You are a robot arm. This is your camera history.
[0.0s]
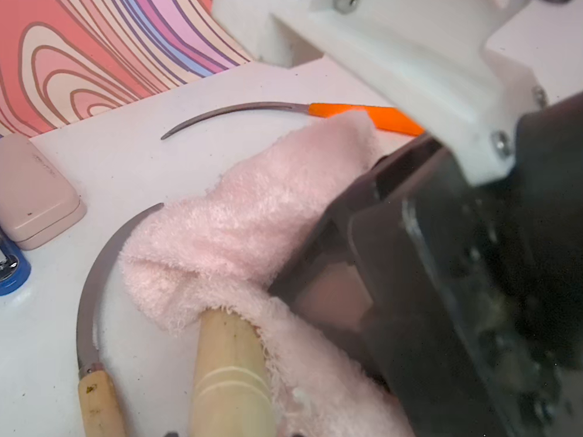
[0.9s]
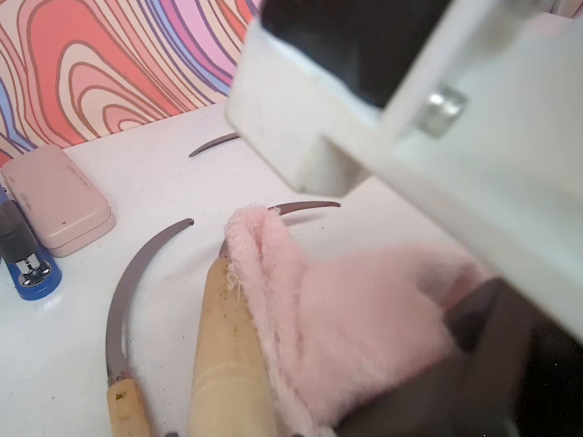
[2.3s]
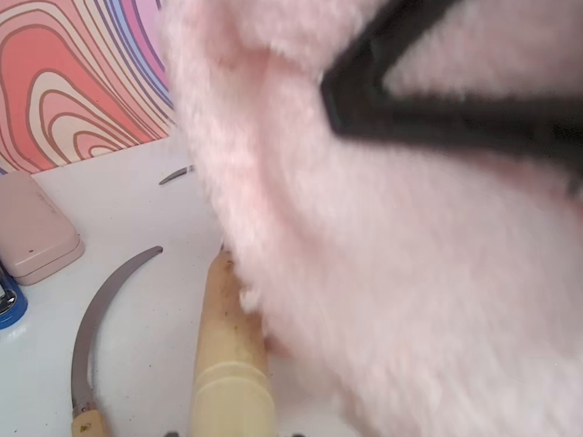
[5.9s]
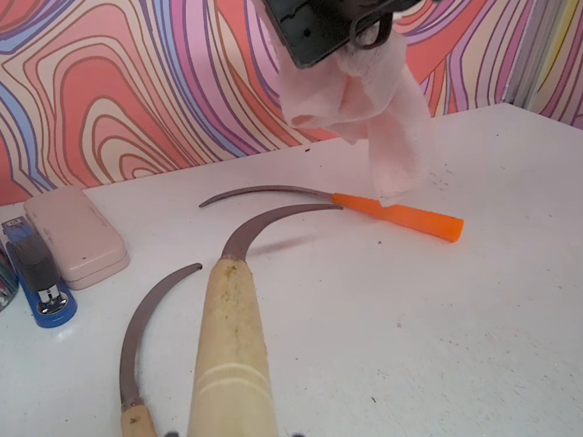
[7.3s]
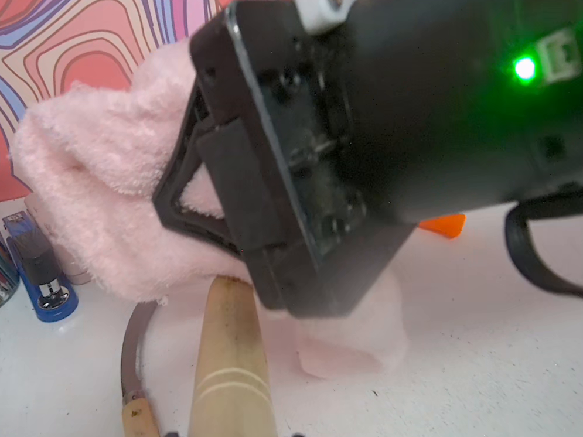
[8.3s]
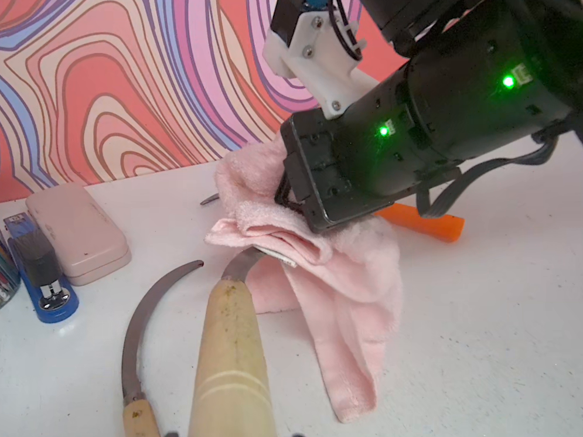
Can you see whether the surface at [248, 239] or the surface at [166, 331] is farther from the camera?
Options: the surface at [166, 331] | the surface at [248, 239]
the surface at [166, 331]
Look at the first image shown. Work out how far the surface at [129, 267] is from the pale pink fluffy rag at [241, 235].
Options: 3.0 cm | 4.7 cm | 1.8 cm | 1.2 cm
4.7 cm
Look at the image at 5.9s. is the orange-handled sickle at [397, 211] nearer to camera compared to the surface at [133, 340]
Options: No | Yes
No
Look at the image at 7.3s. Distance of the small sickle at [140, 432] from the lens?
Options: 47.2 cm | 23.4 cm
23.4 cm
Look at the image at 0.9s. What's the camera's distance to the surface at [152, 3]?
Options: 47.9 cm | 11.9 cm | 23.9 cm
47.9 cm
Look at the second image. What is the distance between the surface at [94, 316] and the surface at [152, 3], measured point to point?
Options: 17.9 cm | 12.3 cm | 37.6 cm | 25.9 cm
37.6 cm
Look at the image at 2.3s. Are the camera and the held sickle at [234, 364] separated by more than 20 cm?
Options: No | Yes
No
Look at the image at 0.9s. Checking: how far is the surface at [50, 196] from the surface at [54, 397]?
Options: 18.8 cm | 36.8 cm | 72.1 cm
18.8 cm
